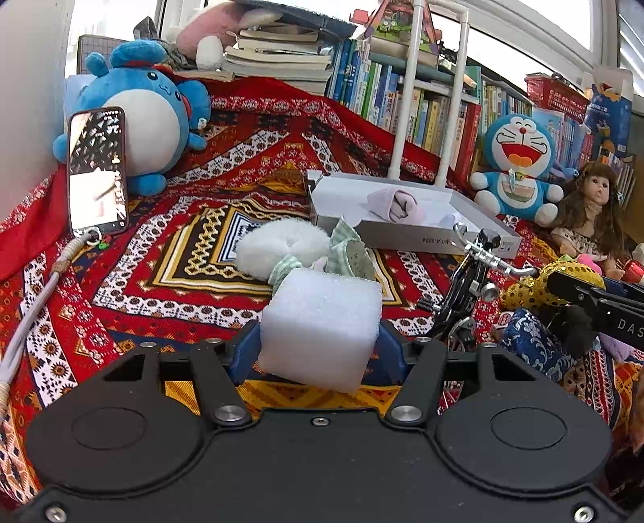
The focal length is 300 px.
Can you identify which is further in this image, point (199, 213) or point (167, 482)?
point (199, 213)

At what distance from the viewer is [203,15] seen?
392 millimetres

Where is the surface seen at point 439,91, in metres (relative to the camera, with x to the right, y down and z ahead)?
(0.258, -0.350, 0.545)

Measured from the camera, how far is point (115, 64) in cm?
29.0

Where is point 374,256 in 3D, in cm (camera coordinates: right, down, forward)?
(6.0, 0.3, 32.9)

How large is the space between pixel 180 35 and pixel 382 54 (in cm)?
40.6

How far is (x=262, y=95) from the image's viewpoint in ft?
1.50

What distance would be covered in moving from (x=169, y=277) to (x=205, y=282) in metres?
0.04

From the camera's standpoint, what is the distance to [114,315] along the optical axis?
192mm

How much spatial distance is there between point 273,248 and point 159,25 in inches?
28.27

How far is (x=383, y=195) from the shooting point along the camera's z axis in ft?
1.39

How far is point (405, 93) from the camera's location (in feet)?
1.71

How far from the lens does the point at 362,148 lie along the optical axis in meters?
0.58

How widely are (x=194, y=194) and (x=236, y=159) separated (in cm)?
12.0

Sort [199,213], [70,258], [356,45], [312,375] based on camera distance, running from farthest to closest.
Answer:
[356,45] → [199,213] → [70,258] → [312,375]

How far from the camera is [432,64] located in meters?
0.53

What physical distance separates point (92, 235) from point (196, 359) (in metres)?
0.30

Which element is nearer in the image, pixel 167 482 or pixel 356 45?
pixel 167 482

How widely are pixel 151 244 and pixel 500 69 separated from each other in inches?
42.47

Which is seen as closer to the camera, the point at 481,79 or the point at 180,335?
the point at 180,335

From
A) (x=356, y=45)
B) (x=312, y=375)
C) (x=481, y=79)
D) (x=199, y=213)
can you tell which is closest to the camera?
(x=312, y=375)

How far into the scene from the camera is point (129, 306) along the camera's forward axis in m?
0.20

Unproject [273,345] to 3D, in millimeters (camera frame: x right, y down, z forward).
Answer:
(-20, 40, 127)
